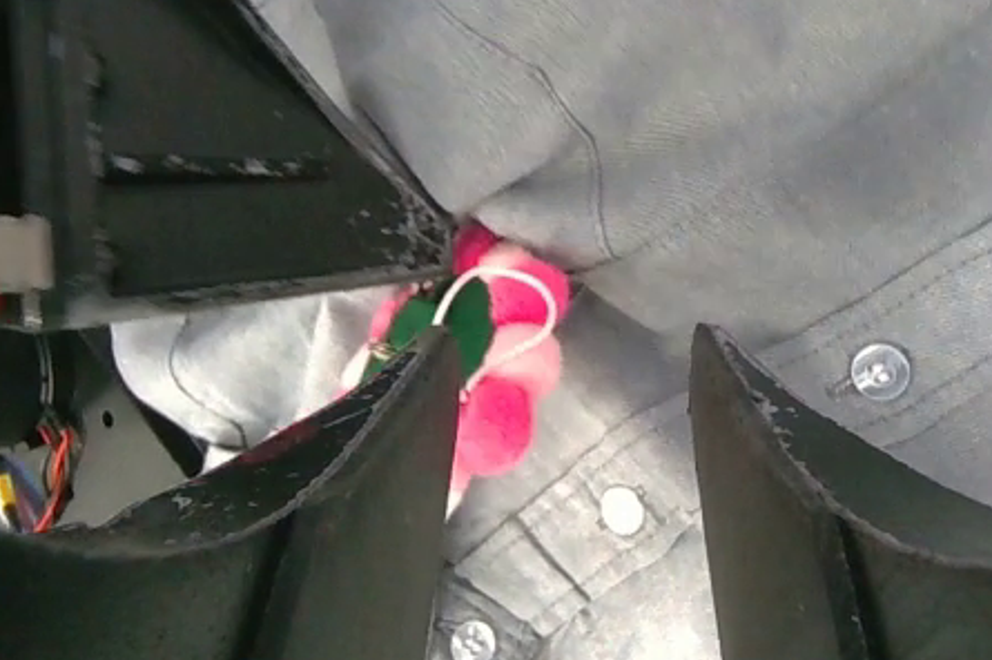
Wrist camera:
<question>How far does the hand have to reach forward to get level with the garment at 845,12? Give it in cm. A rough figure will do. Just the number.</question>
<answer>6</answer>
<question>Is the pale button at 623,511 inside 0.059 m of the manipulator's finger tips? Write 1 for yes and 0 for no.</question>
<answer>0</answer>
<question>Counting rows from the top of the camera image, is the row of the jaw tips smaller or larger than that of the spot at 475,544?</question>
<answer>smaller</answer>
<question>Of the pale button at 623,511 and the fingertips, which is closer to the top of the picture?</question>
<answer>the fingertips</answer>
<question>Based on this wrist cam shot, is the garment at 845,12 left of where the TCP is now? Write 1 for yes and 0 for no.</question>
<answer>0</answer>
